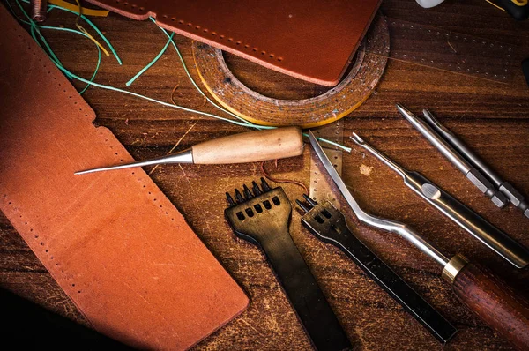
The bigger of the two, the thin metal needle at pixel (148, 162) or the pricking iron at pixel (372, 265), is the pricking iron.
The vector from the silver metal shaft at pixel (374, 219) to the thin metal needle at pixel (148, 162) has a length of 132 mm.
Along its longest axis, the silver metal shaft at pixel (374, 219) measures 104 mm.
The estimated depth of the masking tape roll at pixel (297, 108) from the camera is 428 mm.
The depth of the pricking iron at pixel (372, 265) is 379 mm.
